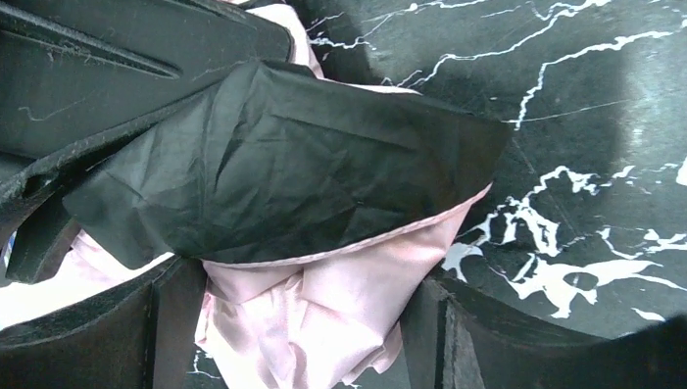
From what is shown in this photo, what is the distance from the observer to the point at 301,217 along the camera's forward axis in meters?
0.11

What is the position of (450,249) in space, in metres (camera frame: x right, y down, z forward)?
(0.039, 0.020, 0.158)

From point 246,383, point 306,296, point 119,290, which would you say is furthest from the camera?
point 246,383

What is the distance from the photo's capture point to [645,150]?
12.7 centimetres

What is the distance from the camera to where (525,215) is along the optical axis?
14.4 cm

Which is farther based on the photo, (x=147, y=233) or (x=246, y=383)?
(x=246, y=383)

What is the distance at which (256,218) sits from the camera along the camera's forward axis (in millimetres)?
106

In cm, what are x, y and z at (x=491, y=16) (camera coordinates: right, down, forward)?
(4.6, -5.5, 13.5)

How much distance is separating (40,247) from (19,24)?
0.08 metres

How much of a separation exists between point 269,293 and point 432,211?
5.3 centimetres

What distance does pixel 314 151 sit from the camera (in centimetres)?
10.1

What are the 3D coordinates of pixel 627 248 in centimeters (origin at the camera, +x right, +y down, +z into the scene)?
(8.7, 1.7, 13.4)

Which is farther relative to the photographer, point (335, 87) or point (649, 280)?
point (649, 280)

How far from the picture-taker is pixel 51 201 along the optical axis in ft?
0.46

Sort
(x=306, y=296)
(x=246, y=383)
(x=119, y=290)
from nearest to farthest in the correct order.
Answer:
(x=119, y=290), (x=306, y=296), (x=246, y=383)

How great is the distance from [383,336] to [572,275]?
0.224ft

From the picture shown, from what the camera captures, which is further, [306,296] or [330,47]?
[330,47]

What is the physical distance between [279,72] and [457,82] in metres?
0.07

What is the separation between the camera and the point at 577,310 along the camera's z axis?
0.473ft

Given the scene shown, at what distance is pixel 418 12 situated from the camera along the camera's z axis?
0.14 meters

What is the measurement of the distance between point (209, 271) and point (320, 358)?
0.04 meters

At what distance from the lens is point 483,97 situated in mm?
142

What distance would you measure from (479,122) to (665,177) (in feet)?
0.21
